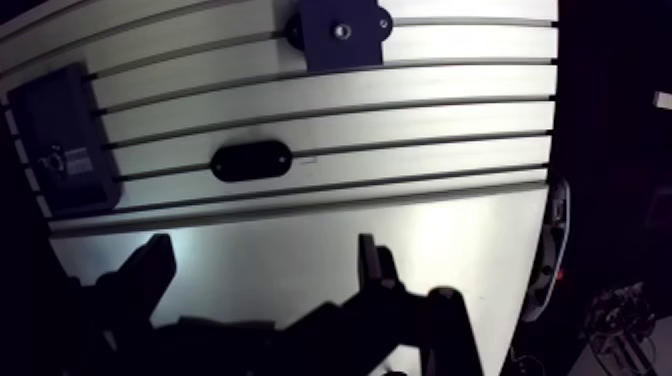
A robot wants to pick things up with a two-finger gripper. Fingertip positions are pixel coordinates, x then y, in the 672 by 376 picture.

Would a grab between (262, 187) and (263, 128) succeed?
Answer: Yes

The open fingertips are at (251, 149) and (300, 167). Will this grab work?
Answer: No

